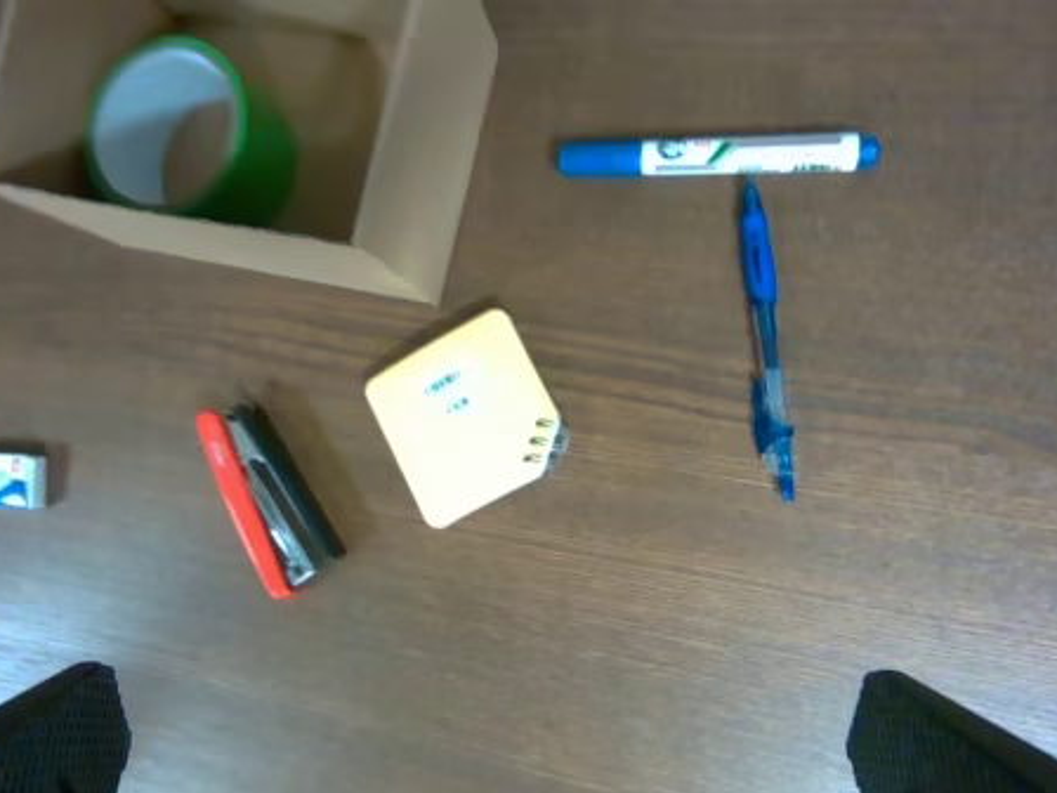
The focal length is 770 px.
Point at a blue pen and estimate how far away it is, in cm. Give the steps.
Pixel: (767, 392)
Edges: (758, 191), (777, 486)
Span in the image = sqrt((777 - 758)^2 + (486 - 191)^2) = 296 px
Actual span: about 13.2 cm
Distance from the camera = focal length * actual span / span in the image = 770 * 13.2 / 296 = 34.3 cm
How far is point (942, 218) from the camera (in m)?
0.333
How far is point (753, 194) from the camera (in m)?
0.344
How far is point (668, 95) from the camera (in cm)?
36.3
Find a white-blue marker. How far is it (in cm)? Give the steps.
Pixel: (810, 152)
Edges: (560, 161), (880, 151)
Span in the image = sqrt((880 - 560)^2 + (161 - 151)^2) = 320 px
Actual span: about 14.0 cm
Distance from the camera = focal length * actual span / span in the image = 770 * 14.0 / 320 = 33.7 cm
